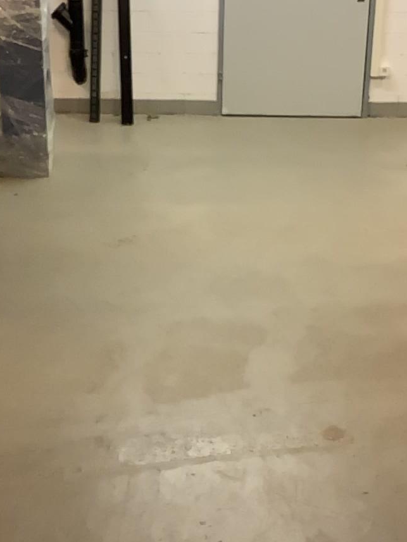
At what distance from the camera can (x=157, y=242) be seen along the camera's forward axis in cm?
477

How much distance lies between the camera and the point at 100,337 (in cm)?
378

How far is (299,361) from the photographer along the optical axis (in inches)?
143

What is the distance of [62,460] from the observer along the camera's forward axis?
300 cm

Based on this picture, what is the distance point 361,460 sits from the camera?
3.02 m

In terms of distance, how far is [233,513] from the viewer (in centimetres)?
277
